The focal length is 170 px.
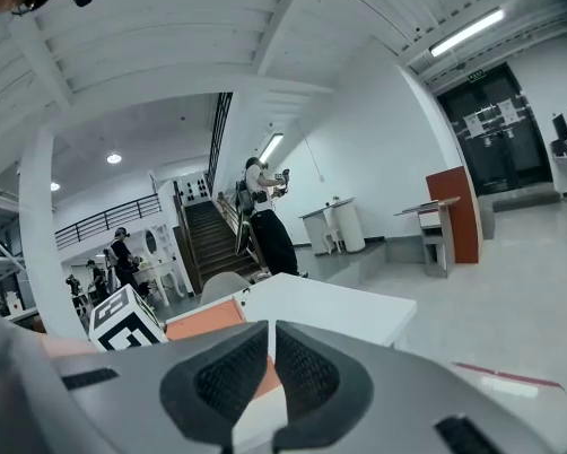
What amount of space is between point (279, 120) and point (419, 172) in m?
2.601

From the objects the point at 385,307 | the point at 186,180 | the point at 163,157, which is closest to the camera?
the point at 385,307

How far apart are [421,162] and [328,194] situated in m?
1.669

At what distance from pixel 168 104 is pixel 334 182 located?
592.6cm

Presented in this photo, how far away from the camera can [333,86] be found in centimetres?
228.3

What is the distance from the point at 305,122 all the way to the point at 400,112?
179.9 centimetres

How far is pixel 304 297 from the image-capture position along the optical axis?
0.481 metres

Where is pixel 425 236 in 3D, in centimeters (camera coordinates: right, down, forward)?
(147.5, 7.8, 151.4)

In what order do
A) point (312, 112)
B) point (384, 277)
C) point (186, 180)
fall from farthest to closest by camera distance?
point (186, 180) > point (312, 112) > point (384, 277)

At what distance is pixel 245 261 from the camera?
3710 millimetres

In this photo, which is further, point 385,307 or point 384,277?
point 384,277

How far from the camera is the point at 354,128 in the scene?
2.297 m

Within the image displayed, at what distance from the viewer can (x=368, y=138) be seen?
2.163m

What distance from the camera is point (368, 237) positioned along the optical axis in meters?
2.617

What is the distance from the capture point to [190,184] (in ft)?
23.886

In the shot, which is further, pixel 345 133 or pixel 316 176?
pixel 316 176

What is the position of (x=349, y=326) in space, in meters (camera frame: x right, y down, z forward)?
(0.130, 0.189, 0.288)

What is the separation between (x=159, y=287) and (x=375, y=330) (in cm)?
338.9

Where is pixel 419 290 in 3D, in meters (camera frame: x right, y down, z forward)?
(1.384, 0.615, 1.418)

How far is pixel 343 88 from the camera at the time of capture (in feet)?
7.120

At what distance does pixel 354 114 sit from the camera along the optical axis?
87.17 inches

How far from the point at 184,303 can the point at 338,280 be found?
2.475m

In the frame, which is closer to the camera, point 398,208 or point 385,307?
point 385,307
